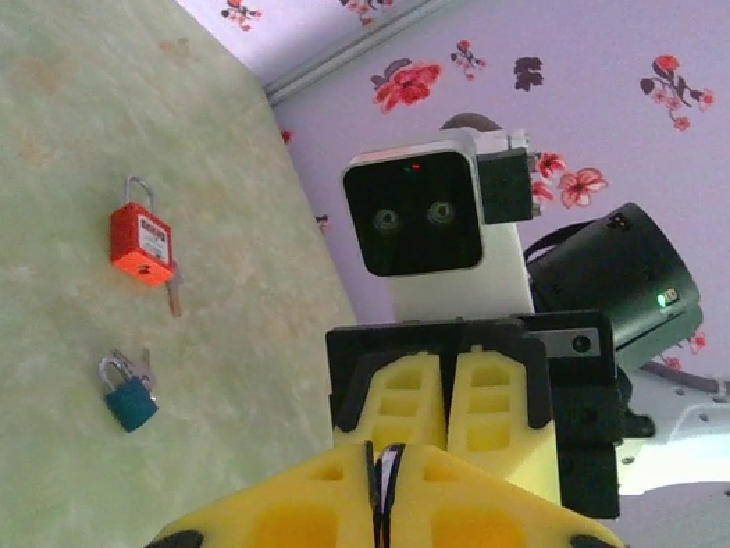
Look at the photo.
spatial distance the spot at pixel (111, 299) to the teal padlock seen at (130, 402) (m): 0.073
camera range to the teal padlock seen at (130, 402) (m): 0.306
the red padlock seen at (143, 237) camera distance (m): 0.371
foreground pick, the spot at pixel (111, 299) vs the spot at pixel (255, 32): spot at pixel (111, 299)
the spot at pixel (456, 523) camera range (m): 0.070
